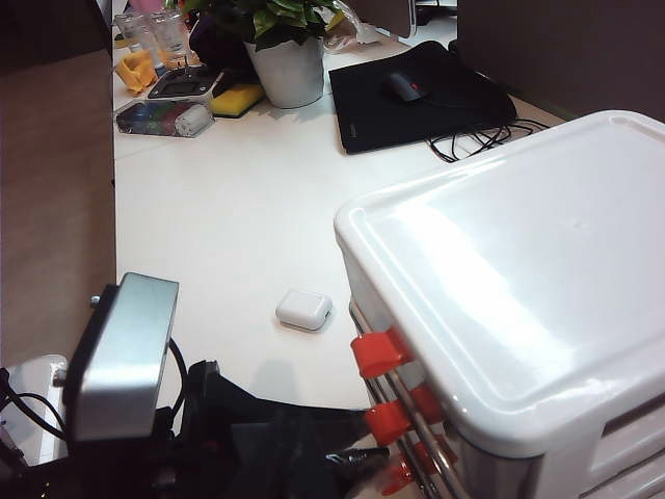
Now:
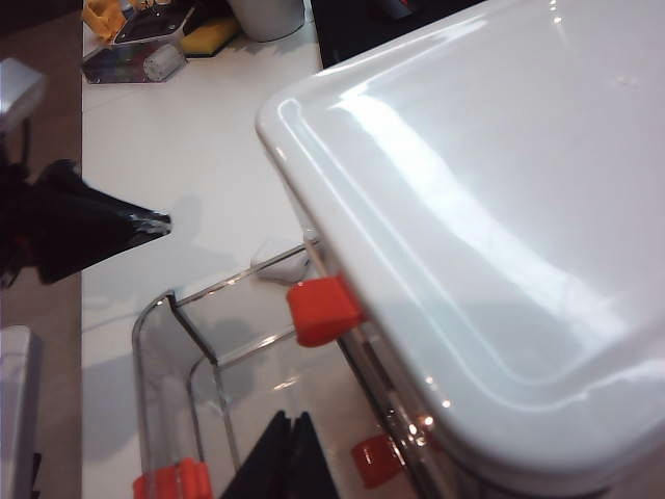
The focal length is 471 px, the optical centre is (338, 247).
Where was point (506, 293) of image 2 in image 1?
[497, 351]
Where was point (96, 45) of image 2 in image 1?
[126, 96]
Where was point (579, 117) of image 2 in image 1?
[544, 245]
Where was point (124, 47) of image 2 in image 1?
[156, 103]
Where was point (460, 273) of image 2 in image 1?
[471, 338]
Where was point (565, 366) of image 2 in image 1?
[526, 391]
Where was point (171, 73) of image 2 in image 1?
[200, 130]
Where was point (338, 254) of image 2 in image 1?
[397, 320]
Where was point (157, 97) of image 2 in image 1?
[186, 150]
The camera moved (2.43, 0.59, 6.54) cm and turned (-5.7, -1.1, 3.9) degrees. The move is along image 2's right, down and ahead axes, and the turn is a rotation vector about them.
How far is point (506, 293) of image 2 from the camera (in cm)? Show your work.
Same point in image 1: (497, 351)
Lens distortion: small
With the camera's turn undone = (497, 351) rotated by (5.7, 1.1, -3.9) degrees = (510, 292)
Shift in x = 510 - 506 = 4 px, too small to triangulate
Depth by eye ≈ 7.9 cm
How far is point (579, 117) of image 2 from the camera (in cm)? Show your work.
Same point in image 1: (544, 245)
Lens distortion: small
With the camera's turn undone = (544, 245) rotated by (5.7, 1.1, -3.9) degrees = (554, 183)
Shift in y = 183 - 117 = 66 px
Pixels from centre = 183 - 247 = -64 px
Depth = (focal length * move down - pixels from centre * move ahead) / shift = (471 * 0.59 - (-64) * 6.54) / 66 = (277.89 - (-418.56)) / 66 = 696.45 / 66 = 10.6 cm
